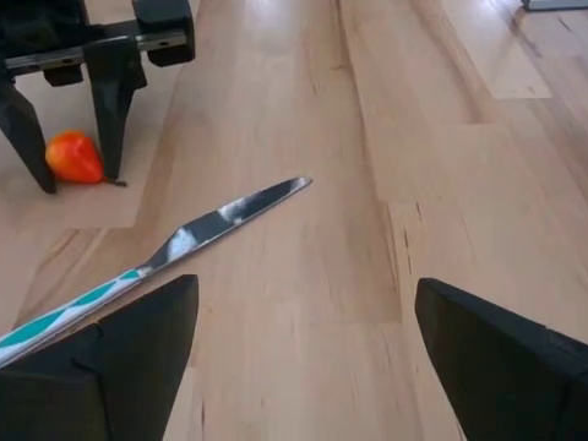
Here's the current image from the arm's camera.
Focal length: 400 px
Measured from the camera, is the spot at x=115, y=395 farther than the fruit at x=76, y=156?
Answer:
No
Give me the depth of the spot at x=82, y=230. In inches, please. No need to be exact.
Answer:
About 9 in
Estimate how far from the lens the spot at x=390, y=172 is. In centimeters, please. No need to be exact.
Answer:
About 24 cm
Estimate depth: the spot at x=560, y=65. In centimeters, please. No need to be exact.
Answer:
About 31 cm
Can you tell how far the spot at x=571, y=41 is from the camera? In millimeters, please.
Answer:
About 330 mm
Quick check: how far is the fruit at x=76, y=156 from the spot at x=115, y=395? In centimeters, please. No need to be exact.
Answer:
About 21 cm
